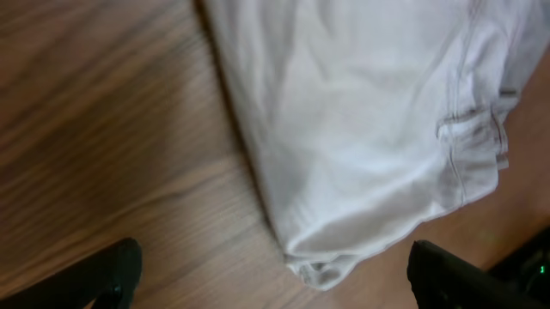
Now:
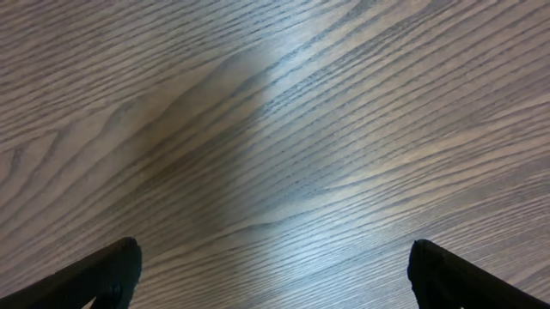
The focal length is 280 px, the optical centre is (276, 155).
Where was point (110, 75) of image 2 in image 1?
out of view
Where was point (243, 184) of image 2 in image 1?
[142, 152]
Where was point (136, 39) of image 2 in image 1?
out of view
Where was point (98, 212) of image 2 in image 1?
out of view
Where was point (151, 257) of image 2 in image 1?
[41, 250]
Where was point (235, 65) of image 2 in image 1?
[109, 13]
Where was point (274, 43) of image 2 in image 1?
out of view
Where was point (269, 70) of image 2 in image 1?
[152, 19]
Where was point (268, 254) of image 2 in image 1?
[184, 224]
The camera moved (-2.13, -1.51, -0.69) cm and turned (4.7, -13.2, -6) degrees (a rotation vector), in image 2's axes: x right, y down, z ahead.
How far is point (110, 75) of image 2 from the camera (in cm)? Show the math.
In image 1: out of view, so can't triangulate
Depth ≈ 18.8 cm
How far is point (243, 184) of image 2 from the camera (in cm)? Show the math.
In image 1: (142, 152)
Lens distortion: small
Corrected for the turn = (142, 152) rotated by (-4.7, 13.2, 6) degrees = (214, 165)
Parallax in x = 214 − 243 = -29 px
Pixels from centre = 214 − 276 = -62 px
Depth = (focal length × move right − pixels from centre × move ahead) / parallax = (280 × (-2.13) − (-62) × (-0.69)) / (-29) = (-596.4 − 42.78) / (-29) = -639.18 / (-29) = 22.0 cm
